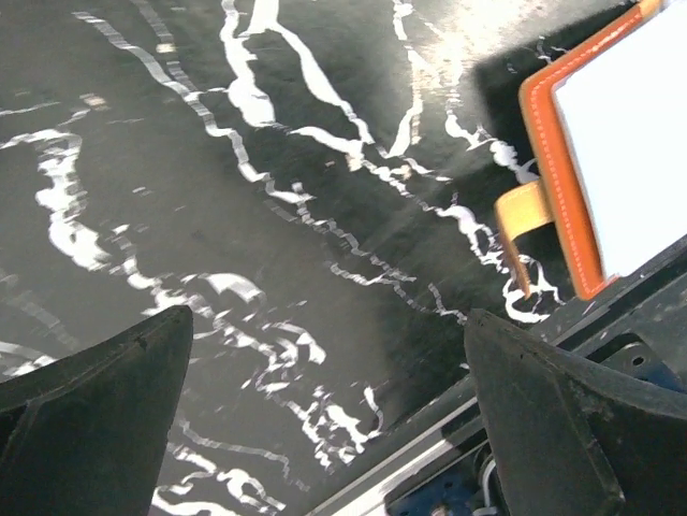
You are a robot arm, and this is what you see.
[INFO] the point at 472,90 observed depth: 19 centimetres
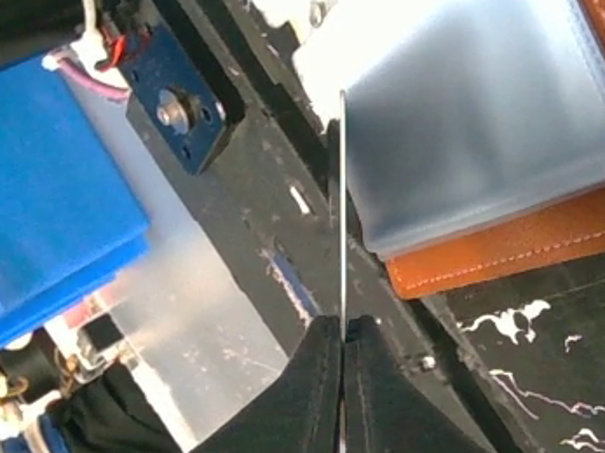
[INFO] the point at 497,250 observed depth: 17 centimetres
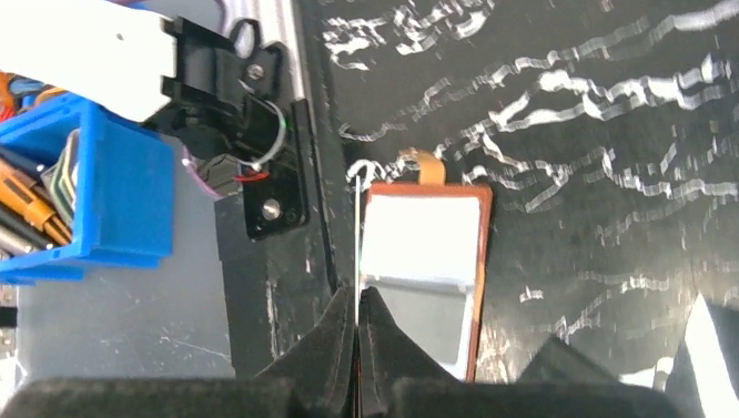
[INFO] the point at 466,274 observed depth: 36 centimetres
